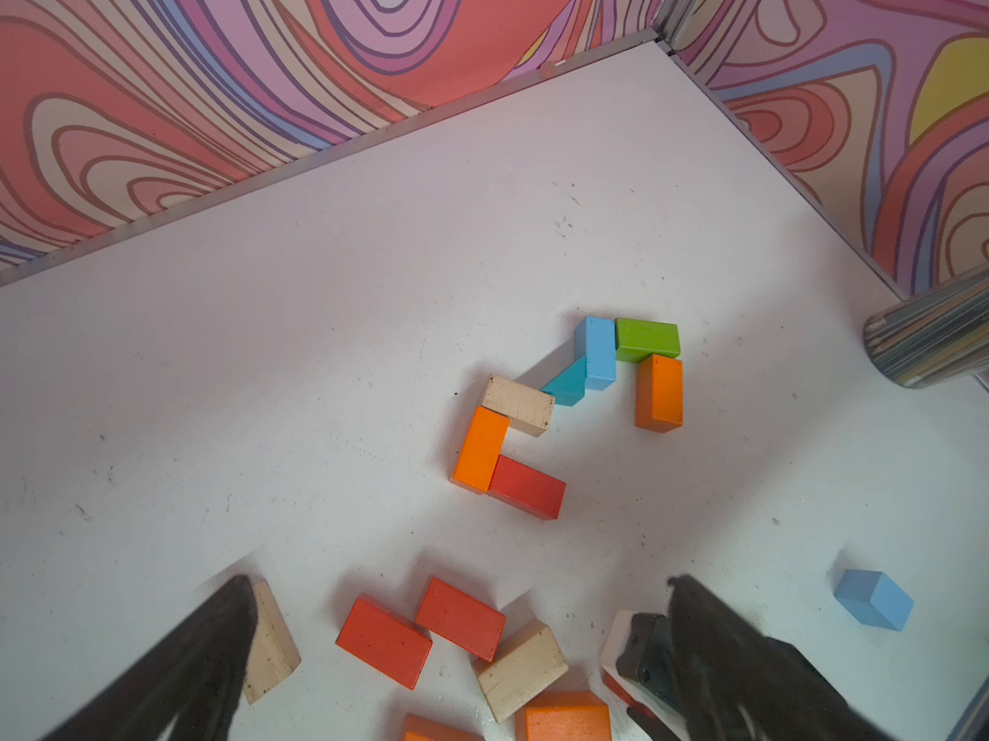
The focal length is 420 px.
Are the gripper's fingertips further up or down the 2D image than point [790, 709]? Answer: up
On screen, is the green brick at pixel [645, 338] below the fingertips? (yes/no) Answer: no
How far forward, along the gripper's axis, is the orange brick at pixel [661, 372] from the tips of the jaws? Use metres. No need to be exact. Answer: approximately 0.27 m
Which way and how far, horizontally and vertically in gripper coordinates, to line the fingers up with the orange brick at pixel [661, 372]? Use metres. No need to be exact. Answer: right: 0.19 m and down: 0.09 m
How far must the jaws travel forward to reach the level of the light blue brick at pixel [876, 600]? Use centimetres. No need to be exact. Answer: approximately 15 cm
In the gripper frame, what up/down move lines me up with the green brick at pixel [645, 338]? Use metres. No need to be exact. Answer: down: 0.07 m
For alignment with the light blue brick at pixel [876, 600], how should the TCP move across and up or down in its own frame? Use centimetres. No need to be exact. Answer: right: 33 cm and down: 22 cm
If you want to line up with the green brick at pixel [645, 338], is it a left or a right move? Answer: right
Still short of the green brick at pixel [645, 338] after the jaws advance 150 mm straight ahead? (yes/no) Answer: yes
